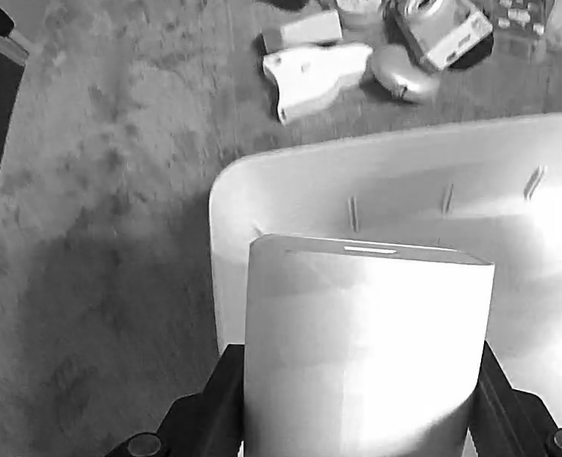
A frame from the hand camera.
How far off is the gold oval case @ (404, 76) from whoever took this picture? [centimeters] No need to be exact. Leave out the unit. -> 29
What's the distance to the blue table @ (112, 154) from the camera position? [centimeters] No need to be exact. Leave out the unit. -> 34
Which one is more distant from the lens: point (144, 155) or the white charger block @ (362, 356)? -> point (144, 155)
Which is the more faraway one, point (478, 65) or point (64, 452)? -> point (478, 65)
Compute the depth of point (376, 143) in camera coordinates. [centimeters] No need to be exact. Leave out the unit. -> 21
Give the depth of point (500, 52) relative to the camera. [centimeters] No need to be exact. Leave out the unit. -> 32
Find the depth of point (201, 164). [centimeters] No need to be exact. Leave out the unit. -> 32
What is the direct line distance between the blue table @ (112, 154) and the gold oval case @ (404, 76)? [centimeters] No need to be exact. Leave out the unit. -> 22
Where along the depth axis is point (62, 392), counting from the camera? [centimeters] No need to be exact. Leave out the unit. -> 27
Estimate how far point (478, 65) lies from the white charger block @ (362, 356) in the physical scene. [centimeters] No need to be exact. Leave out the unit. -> 30
